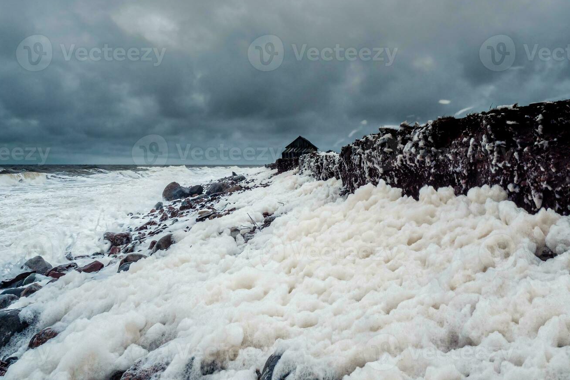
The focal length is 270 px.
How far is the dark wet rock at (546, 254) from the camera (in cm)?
248.8
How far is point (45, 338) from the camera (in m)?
3.391
